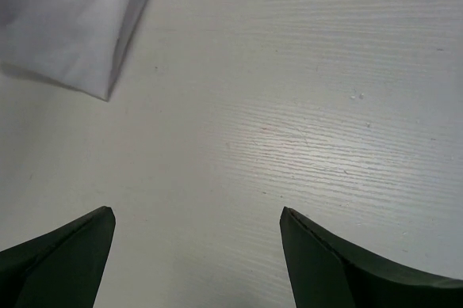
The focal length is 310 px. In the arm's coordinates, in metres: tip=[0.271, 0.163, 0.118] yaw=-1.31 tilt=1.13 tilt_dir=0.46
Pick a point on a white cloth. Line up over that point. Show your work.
White cloth: at (67, 34)
Where the gripper would land: (252, 227)
Gap right in the image ≈ -0.187 m
Gap up in the image ≈ 0.201 m
Image right, in the arm's axes = (cos(yaw), sin(yaw)) = (cos(-1.31), sin(-1.31)) = (0.258, -0.966)
Image up, in the arm's axes = (-sin(yaw), cos(yaw)) = (0.966, 0.258)
Move = gap right · image right + gap up · image up = -0.187 · (0.258, -0.966) + 0.201 · (0.966, 0.258) = (0.146, 0.232) m
Goal = tip + move = (0.271, 0.163) + (0.146, 0.232) = (0.417, 0.395) m
Distance to move = √(0.146² + 0.232²) = 0.274 m
Lined up before moving (within 0.02 m)? 0.274 ≥ 0.02, so no
